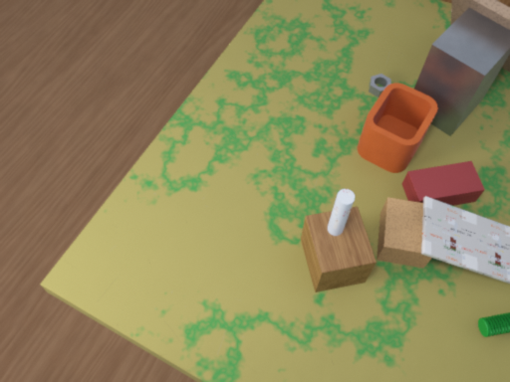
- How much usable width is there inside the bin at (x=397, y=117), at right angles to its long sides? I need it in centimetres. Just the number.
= 5.0
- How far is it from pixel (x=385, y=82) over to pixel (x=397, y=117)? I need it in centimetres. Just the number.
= 5.7
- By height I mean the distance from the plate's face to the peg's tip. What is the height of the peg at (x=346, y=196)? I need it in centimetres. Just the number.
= 6.8
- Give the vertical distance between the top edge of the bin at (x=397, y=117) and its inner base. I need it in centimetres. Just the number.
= 5.2
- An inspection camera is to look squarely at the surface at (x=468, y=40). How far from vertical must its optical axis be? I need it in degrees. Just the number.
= 0
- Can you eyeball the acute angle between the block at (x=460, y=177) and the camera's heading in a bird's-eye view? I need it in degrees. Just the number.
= 77
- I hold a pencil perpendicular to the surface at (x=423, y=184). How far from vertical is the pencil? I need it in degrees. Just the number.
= 0
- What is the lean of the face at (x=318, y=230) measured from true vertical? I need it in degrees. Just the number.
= 90
